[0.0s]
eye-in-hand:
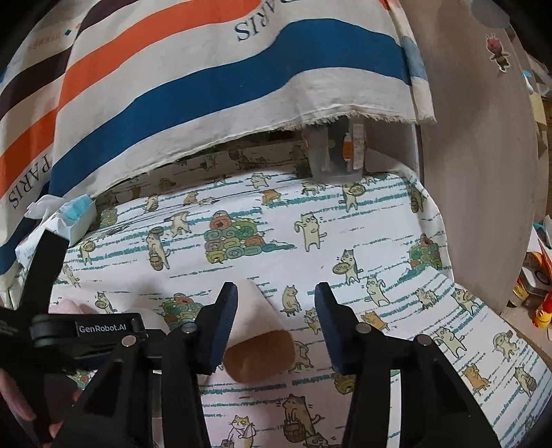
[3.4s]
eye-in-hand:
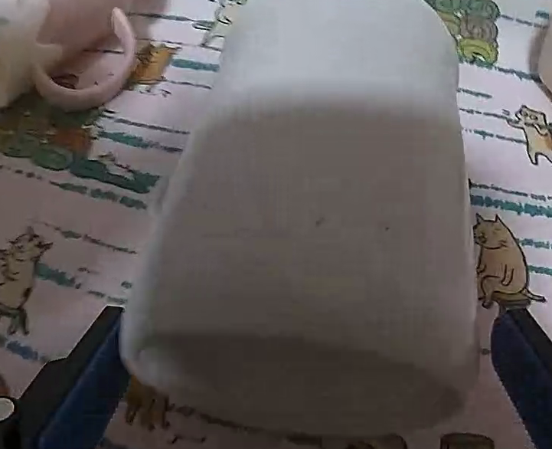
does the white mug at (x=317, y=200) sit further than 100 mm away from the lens nope
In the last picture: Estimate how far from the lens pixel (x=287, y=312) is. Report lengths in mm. 79 mm
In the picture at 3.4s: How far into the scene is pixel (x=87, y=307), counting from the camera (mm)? 149 mm
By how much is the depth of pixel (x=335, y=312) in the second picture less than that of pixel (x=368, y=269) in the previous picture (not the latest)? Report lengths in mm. 209 mm
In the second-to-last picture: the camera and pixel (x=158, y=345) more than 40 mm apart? yep
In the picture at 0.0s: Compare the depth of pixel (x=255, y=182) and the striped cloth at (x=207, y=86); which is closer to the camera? the striped cloth at (x=207, y=86)
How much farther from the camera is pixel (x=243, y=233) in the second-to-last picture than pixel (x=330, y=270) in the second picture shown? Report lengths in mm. 173 mm
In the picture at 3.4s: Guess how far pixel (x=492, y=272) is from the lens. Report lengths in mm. 155 mm
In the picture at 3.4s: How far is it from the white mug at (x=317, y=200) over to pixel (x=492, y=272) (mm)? 100 mm
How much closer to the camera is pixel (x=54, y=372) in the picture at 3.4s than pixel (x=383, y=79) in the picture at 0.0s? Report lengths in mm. 80 mm
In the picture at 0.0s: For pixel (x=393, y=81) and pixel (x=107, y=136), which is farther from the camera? pixel (x=107, y=136)
